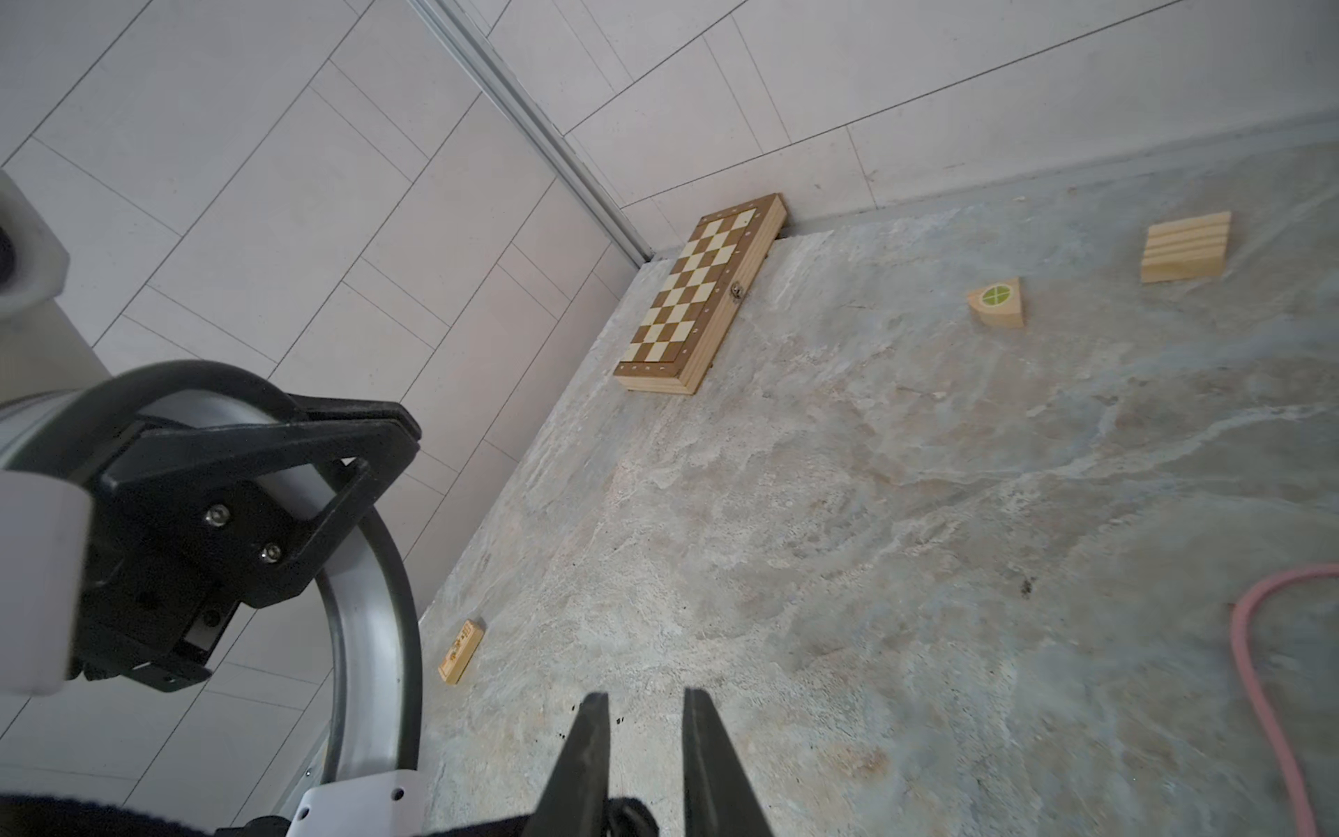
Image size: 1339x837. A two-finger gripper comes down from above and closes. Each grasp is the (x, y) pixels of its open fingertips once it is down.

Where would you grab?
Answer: [[955, 326], [1045, 296]]

